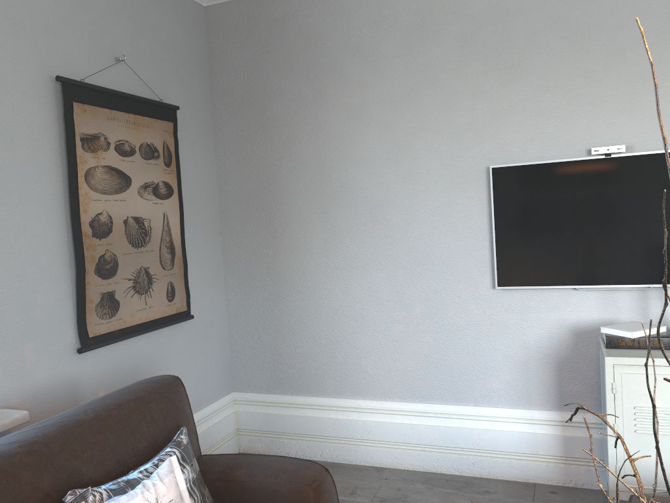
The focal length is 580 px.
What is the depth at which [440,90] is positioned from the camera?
9.66ft

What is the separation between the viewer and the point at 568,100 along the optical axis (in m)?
2.73

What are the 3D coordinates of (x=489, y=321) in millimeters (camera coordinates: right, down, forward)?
(780, 375, 2936)

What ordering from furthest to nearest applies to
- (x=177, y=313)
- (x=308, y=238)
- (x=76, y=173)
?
(x=308, y=238) → (x=177, y=313) → (x=76, y=173)

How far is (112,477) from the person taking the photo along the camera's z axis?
172 cm

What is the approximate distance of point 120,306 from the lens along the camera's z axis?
264 cm

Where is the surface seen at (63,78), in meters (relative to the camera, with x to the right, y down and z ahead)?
(-1.10, -0.68, 2.35)

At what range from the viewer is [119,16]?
9.00 feet

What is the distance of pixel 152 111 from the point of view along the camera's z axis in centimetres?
287

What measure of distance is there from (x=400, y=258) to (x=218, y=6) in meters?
1.81

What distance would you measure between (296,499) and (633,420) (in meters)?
1.35

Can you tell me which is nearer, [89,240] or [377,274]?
[89,240]

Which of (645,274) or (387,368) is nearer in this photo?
(645,274)

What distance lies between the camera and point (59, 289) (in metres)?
2.36

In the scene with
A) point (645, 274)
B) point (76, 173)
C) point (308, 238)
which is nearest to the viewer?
point (76, 173)

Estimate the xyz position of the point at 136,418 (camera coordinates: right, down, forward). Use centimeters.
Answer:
(-64, 55, 187)

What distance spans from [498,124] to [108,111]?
6.01ft

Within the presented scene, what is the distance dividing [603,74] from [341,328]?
5.97 ft

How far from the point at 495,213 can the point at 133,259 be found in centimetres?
175

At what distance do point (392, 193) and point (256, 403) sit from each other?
1480mm

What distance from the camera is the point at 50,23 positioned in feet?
7.76

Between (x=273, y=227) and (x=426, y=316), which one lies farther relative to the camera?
(x=273, y=227)

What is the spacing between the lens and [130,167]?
8.89ft
